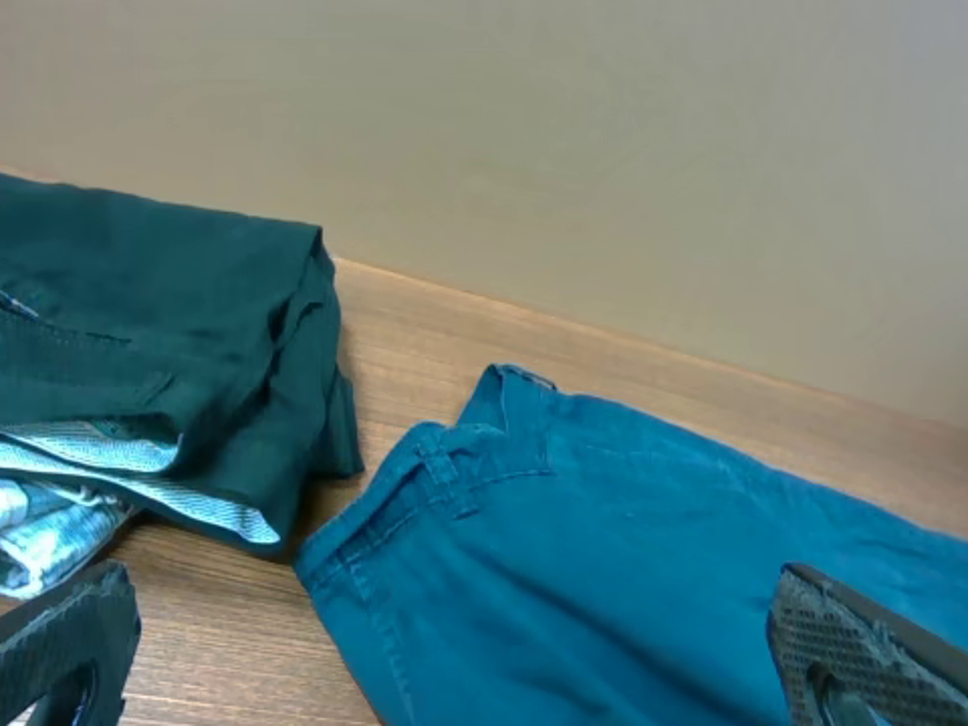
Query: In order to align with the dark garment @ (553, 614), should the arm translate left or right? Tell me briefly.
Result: Confirmed: right.
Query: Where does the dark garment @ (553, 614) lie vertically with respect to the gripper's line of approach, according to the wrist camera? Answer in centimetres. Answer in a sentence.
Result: Nudge it 17.8 centimeters down.
